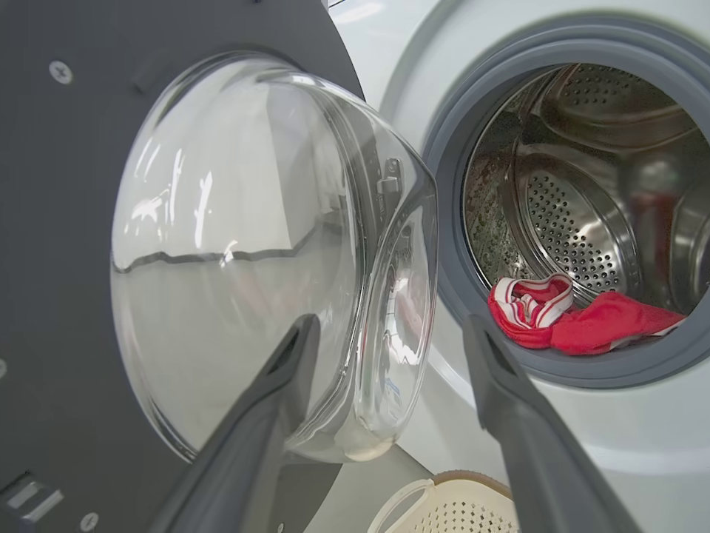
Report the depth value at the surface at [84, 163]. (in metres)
Estimated at 0.148 metres.
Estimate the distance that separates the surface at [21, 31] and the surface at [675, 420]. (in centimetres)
Somewhere around 47.6 centimetres.
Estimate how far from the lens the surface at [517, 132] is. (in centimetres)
About 69.6 centimetres.
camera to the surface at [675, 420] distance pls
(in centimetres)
28.5 centimetres, roughly.
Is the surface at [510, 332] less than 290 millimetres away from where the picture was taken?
no
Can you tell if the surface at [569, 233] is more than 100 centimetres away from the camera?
no
